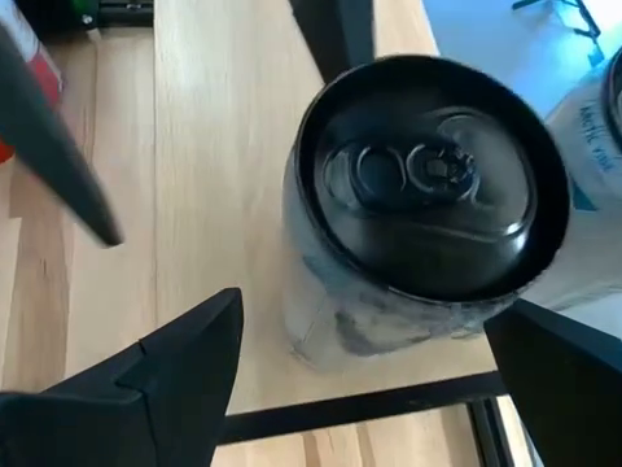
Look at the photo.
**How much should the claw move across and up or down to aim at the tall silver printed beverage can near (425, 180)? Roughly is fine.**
To face the tall silver printed beverage can near (425, 180) head-on, the hand should translate 0.01 m to the right and 0.04 m up.

